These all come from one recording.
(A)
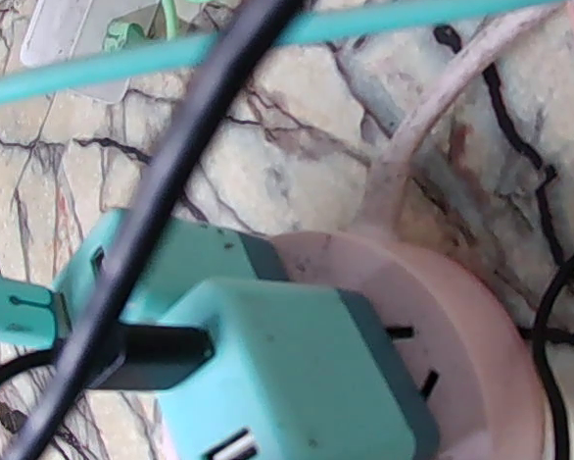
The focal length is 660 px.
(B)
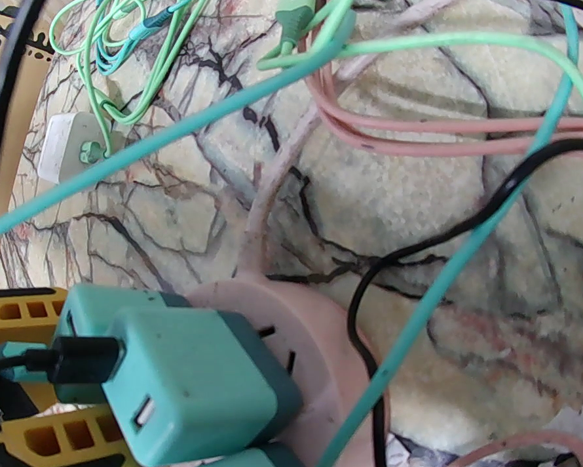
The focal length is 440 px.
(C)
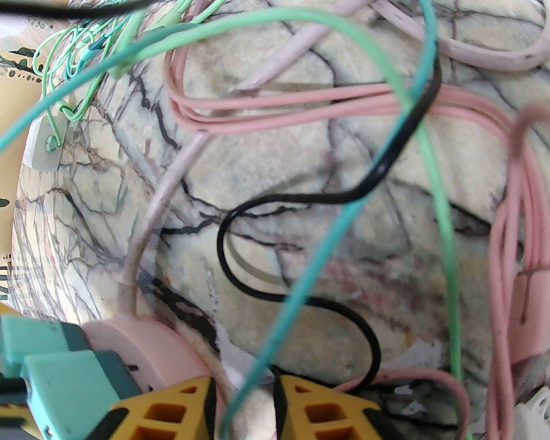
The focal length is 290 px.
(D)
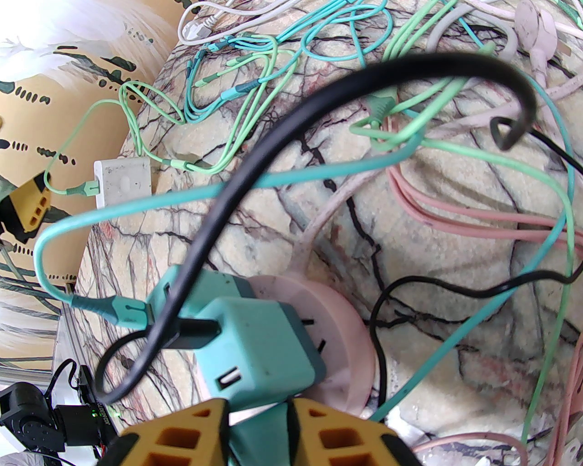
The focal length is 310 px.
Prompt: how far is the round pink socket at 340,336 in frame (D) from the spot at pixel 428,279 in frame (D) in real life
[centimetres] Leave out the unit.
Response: 5.0

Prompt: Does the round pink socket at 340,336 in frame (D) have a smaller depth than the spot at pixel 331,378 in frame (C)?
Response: nope

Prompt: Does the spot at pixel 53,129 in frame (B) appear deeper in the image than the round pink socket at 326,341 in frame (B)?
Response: yep

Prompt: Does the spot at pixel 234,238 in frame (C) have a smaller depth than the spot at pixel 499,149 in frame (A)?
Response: yep

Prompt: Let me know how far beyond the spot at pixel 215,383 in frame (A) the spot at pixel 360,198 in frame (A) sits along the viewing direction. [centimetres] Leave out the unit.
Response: 7.8

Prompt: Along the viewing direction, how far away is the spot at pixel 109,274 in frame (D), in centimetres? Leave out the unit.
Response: 33.5

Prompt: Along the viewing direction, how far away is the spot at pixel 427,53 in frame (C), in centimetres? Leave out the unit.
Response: 6.8

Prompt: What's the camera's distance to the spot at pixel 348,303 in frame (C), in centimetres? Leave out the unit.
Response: 8.5

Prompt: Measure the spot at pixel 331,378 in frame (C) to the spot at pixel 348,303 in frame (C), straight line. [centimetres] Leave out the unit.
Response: 2.9

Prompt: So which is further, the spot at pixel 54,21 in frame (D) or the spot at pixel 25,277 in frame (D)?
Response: spot at pixel 25,277 in frame (D)

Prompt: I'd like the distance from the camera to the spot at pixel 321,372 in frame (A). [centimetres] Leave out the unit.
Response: 10.8

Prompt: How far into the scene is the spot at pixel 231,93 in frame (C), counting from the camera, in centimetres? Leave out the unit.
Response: 11.4

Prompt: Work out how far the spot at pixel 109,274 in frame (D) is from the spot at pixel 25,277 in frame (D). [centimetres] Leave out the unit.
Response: 29.1

